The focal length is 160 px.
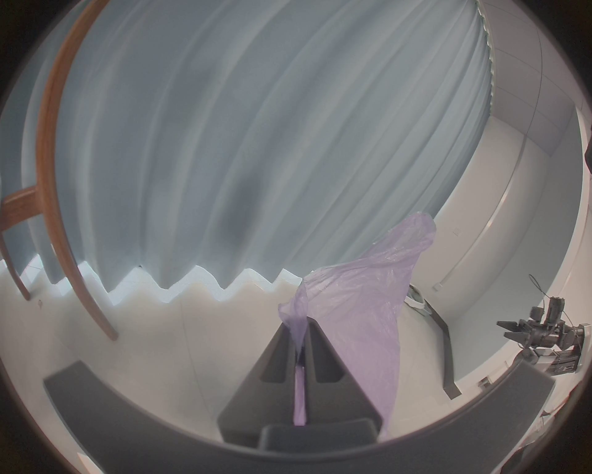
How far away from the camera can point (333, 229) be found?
2.102ft

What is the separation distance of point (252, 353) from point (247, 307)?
0.17m

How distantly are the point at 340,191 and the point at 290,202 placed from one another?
15.4 cm

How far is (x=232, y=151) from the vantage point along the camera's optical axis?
0.30m

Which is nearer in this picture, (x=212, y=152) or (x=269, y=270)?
(x=212, y=152)

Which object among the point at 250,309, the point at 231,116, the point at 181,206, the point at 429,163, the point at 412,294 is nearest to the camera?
the point at 231,116

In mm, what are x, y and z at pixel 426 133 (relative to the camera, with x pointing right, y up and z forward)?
(594, 471, 509)

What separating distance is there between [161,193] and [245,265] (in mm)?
397

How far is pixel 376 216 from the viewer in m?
0.76

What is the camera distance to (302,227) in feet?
1.70

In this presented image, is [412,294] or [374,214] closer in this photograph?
[374,214]

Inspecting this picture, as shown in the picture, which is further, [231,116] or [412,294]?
[412,294]

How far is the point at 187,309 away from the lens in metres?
0.39

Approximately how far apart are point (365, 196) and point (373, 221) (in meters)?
0.25

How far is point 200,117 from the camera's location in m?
0.18

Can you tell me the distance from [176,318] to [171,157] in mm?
409

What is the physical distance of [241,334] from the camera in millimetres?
431

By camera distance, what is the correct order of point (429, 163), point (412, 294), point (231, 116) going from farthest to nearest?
point (412, 294) > point (429, 163) > point (231, 116)

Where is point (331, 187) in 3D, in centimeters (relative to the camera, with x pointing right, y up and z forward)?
(10.9, 15.1, 46.2)

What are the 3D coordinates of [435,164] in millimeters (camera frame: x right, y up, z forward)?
(826, 433, 698)

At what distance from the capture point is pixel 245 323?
47.4cm

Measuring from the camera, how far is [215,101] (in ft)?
0.58

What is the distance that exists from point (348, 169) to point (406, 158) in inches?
15.27
